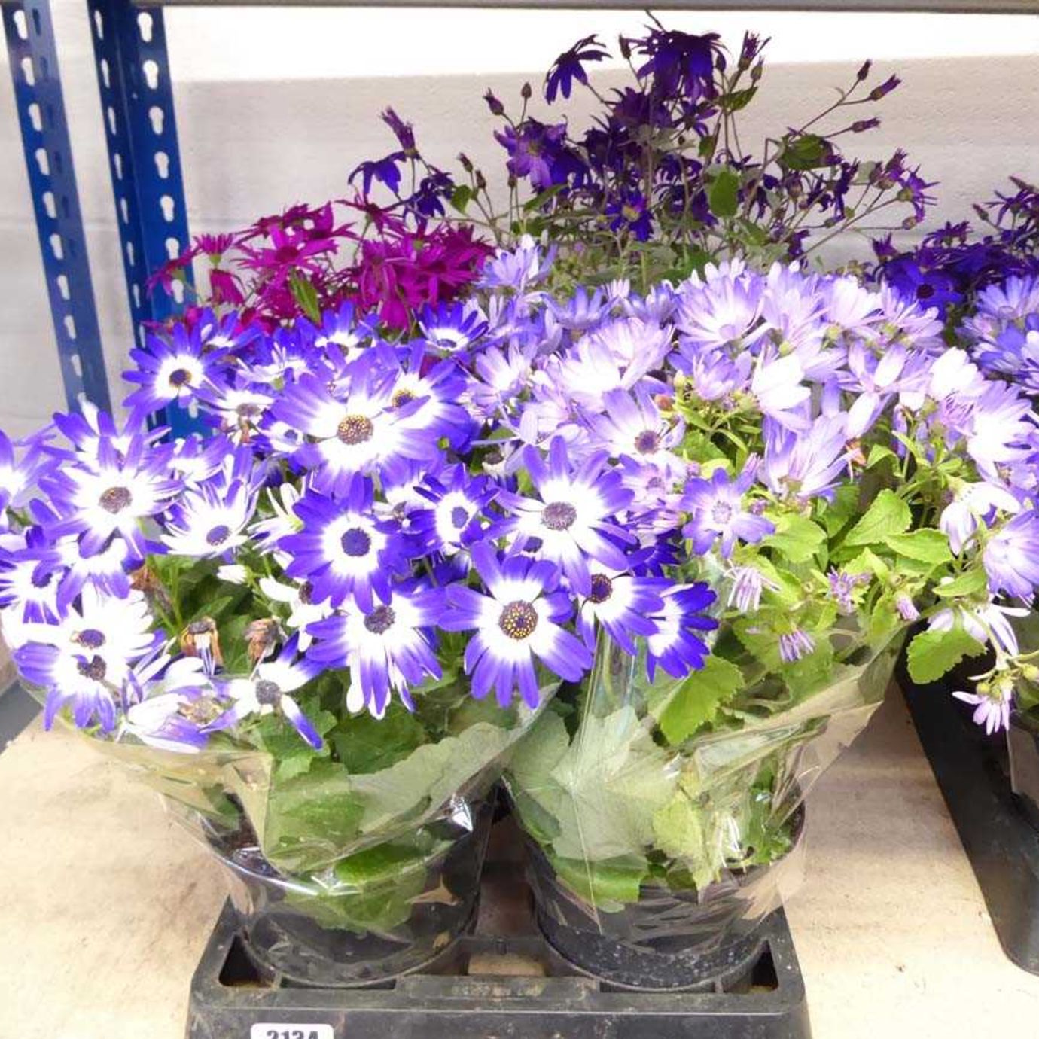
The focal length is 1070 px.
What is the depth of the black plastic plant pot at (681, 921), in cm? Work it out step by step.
Edges: (525, 877), (802, 846)
Real size ≈ 15.7 cm
Size in pixels = √((802 − 525)² + (877 − 846)²) = 279 px
Depth = focal length × real size / size in pixels = 1070 × 15.7 / 279 = 60.2 cm
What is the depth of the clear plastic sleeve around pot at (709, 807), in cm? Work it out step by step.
Edges: (548, 944), (904, 632)
Real size ≈ 23.9 cm
Size in pixels = √((904 − 548)² + (944 − 632)²) = 473 px
Depth = focal length × real size / size in pixels = 1070 × 23.9 / 473 = 54.1 cm
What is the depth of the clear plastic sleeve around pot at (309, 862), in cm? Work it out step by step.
Edges: (87, 743), (525, 709)
Real size ≈ 22.4 cm
Size in pixels = √((525 − 87)² + (743 − 709)²) = 439 px
Depth = focal length × real size / size in pixels = 1070 × 22.4 / 439 = 54.6 cm
